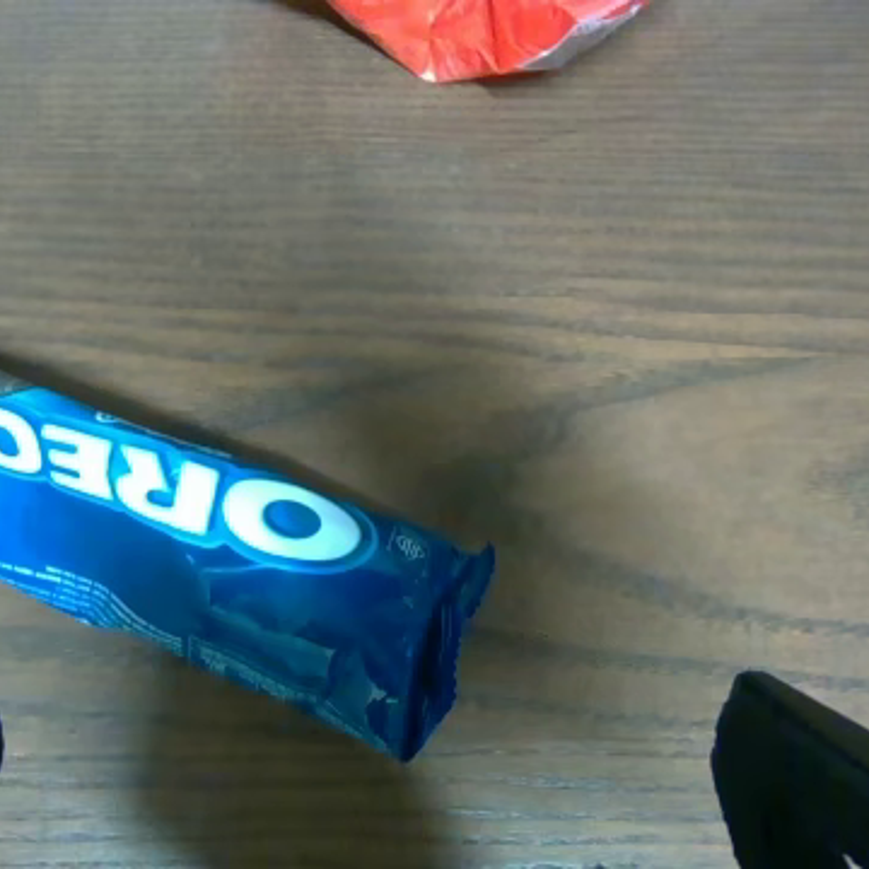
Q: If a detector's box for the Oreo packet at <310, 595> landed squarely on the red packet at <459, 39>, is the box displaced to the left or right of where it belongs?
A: right
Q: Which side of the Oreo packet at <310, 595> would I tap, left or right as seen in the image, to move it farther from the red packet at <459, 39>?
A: right
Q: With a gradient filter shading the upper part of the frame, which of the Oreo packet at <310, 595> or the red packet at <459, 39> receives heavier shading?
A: the red packet
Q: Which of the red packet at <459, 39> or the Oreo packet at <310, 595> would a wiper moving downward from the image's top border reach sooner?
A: the red packet
